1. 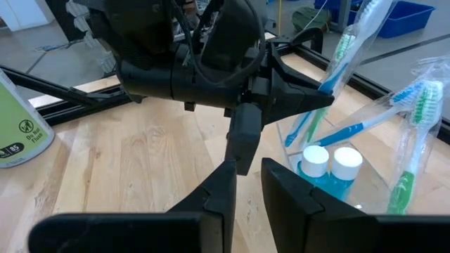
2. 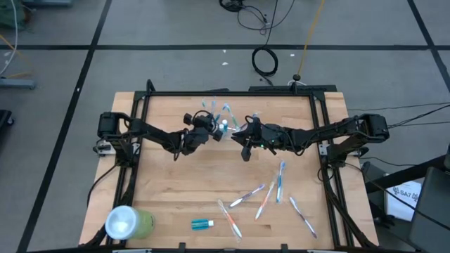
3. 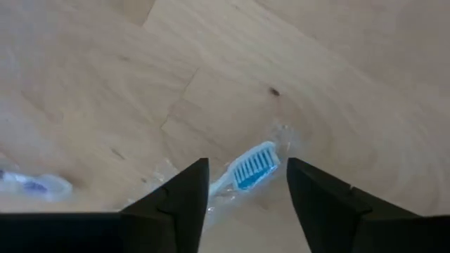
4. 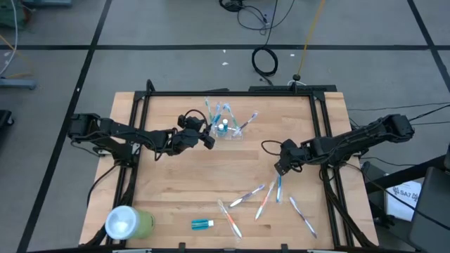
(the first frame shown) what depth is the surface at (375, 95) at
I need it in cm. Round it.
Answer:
39
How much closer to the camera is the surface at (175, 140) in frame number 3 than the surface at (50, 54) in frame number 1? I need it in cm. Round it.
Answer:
328
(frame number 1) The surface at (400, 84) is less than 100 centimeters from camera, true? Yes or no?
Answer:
No.
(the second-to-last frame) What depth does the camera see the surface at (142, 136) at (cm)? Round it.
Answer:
15
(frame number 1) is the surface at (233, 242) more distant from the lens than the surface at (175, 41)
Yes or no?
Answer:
Yes.
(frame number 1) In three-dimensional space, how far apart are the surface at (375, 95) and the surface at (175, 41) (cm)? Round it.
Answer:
36
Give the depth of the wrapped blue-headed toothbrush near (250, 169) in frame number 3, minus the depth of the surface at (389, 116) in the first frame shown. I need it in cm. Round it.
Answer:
-7
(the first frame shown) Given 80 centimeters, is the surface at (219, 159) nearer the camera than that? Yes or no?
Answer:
Yes.
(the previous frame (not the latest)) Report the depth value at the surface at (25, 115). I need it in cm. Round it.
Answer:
18
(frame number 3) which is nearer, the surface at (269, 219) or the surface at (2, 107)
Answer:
surface at (269, 219)
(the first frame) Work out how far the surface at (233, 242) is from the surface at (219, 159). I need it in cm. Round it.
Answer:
13
